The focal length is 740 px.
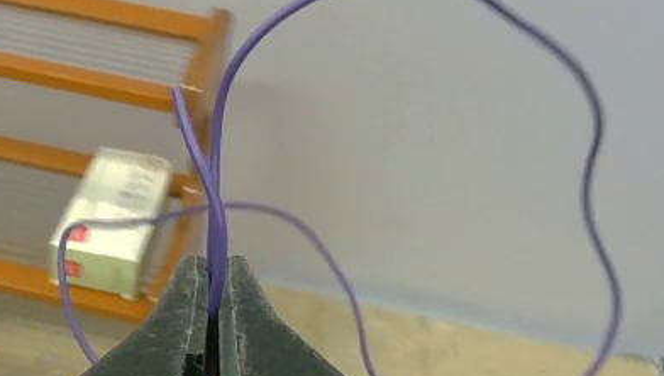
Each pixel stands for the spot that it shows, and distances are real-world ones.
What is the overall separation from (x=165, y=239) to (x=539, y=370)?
395mm

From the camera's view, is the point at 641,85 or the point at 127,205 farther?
the point at 641,85

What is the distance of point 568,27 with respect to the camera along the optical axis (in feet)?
1.788

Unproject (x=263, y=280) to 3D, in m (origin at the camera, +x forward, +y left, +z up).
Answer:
(0.712, 0.068, -0.090)

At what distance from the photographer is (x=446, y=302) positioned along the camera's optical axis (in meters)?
0.722

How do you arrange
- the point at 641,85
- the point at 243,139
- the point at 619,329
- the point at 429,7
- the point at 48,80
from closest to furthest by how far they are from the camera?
the point at 48,80 < the point at 429,7 < the point at 641,85 < the point at 243,139 < the point at 619,329

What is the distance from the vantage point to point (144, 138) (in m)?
0.561

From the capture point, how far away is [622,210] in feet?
2.116

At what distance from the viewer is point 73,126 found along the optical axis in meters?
0.553

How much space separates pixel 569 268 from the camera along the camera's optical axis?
27.08 inches

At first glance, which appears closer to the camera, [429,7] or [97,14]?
[97,14]

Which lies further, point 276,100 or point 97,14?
point 276,100

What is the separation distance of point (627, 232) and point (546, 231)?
0.213 ft

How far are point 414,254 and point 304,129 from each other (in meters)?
0.166

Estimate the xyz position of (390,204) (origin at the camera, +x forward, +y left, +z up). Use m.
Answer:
(0.652, -0.048, -0.014)

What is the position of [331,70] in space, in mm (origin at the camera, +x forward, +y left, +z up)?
(570, 3, 90)

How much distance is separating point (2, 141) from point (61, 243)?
0.160 m

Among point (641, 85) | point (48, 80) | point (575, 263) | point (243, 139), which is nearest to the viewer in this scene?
point (48, 80)

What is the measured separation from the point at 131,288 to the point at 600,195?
15.50 inches

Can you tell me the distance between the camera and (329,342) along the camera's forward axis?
2.213 feet

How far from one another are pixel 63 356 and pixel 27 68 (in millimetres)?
293

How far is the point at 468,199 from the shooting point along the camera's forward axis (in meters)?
0.645

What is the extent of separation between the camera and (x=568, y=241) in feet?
2.194
